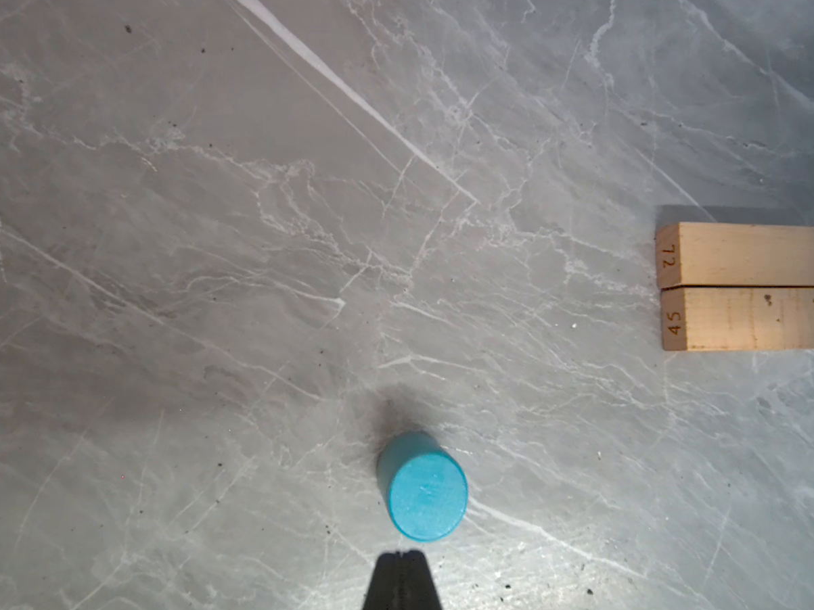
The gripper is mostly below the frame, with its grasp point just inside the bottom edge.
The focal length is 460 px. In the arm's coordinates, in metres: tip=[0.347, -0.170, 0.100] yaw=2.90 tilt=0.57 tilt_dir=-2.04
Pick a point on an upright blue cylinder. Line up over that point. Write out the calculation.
Upright blue cylinder: at (425, 489)
Where the gripper would land: (364, 477)
Offset right in the image ≈ 0.018 m
Offset up in the image ≈ 0.002 m
Image right, in the arm's axes = (cos(yaw), sin(yaw)) = (cos(2.90), sin(2.90)) = (-0.971, 0.239)
Image up, in the arm's axes = (-sin(yaw), cos(yaw)) = (-0.239, -0.971)
Move = offset right × image right + offset up × image up = 0.018 × (-0.971, 0.239) + 0.002 × (-0.239, -0.971) = (-0.018, 0.002) m
New position = tip + move = (0.347, -0.170) + (-0.018, 0.002) = (0.329, -0.168) m
Length of the move = √((-0.018)² + 0.002²) = 0.018 m
Lined up before moving (within 0.02 m)? 0.018 < 0.02, so yes
